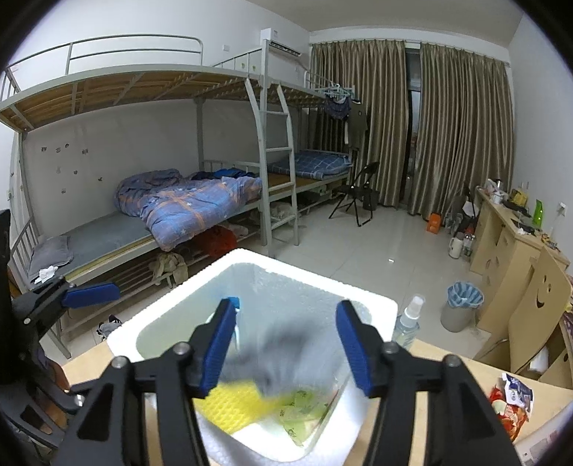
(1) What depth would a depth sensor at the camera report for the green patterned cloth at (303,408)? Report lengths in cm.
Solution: About 18.0 cm
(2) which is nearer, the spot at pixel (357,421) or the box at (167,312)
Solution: The spot at pixel (357,421)
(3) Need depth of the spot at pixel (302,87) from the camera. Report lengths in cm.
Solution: About 191.3 cm
